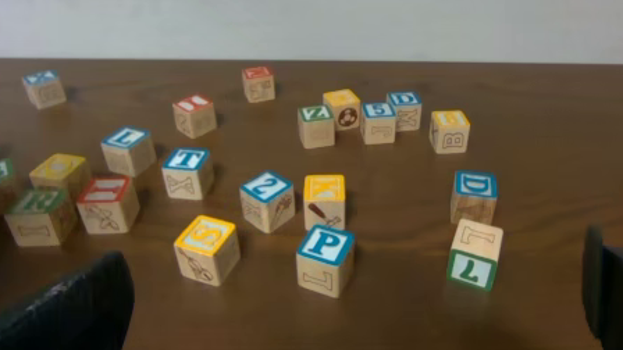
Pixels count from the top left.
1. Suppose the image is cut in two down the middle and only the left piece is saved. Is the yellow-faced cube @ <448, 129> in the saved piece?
No
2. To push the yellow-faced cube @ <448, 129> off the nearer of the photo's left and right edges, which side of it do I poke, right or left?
Left
